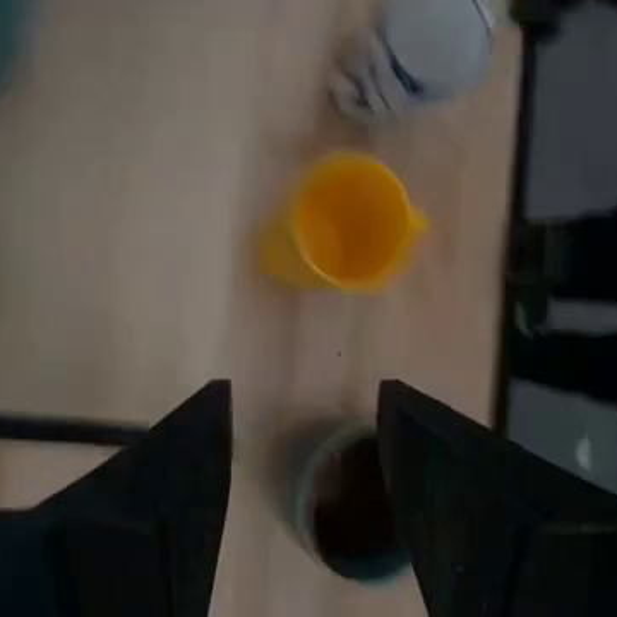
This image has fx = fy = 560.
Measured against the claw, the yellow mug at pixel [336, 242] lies right.
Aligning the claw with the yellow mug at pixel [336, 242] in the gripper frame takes 4.9 cm right and 4.5 cm down.
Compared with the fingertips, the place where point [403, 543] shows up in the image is lower.
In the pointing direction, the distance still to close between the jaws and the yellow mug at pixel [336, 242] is 35.2 cm.
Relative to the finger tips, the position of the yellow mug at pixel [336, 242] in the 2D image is higher.
